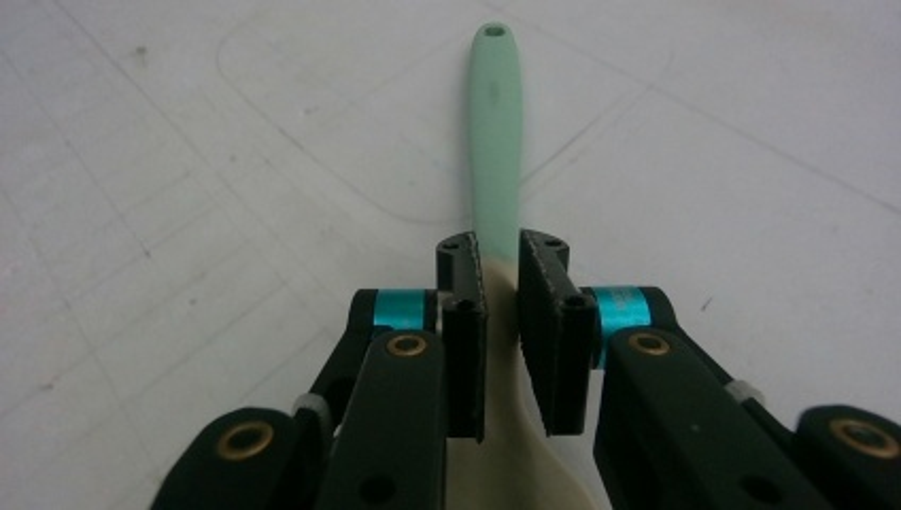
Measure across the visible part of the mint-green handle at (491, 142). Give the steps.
Physical size ≈ 1.5 cm
Edges: (470, 142), (519, 142)
Size in pixels = 519 − 470 = 49 px
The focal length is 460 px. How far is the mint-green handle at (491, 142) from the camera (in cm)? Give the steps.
Depth = focal length × physical size / size in pixels = 460 × 1.5 / 49 = 14.1 cm
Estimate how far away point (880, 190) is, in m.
0.121
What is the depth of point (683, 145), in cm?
13.5
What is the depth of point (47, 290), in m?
0.124
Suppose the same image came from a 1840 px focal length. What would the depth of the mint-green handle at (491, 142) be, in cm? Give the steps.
Depth = focal length × physical size / size in pixels = 1840 × 1.5 / 49 = 56.3 cm
